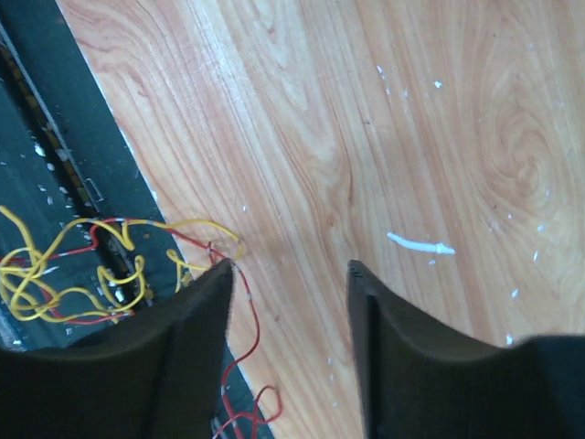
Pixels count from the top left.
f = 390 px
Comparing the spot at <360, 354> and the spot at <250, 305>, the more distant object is the spot at <250, 305>.
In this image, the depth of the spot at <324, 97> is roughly 17.1 cm.
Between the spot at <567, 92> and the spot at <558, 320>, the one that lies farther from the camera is the spot at <558, 320>.
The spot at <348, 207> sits 18.4 cm from the camera.
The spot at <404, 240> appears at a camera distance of 18.7 cm.
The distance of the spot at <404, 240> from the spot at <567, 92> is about 9.5 cm.
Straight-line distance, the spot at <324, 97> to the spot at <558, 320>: 16.2 cm.
